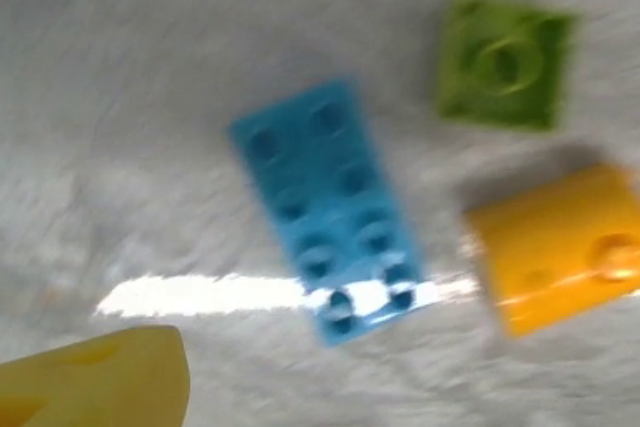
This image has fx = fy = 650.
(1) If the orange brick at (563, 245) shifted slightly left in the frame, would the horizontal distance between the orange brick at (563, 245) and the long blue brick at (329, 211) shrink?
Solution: yes
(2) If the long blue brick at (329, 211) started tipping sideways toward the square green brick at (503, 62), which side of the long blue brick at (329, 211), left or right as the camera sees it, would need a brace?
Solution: right
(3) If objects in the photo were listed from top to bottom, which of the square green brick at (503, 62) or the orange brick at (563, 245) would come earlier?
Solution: the square green brick
